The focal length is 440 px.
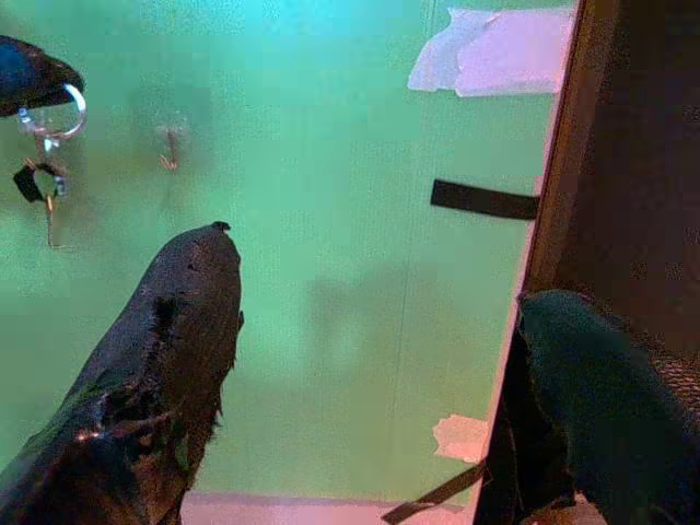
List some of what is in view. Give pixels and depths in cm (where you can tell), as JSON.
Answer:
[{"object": "hook", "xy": [172, 143], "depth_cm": 27.9}, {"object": "ring", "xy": [55, 114]}]

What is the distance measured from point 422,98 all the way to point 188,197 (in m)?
0.16

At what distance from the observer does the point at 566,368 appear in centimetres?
8.2

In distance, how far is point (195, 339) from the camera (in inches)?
2.71

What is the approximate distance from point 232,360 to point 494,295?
0.849 feet

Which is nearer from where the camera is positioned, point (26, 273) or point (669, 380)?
point (669, 380)

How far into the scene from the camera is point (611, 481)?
7.0 centimetres

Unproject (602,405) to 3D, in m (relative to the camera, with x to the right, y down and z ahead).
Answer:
(0.043, 0.025, 0.073)

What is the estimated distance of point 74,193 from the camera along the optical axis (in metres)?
0.29

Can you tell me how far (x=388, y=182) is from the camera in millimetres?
285

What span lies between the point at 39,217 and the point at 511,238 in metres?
0.32

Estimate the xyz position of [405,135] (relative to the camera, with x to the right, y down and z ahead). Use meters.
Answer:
(0.035, -0.077, 0.274)

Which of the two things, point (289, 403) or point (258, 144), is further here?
point (289, 403)

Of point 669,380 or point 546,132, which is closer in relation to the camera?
point 669,380

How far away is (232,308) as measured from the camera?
8.3 centimetres

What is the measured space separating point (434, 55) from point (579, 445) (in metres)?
0.24

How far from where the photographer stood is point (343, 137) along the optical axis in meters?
0.28

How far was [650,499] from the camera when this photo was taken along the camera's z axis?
0.06 meters
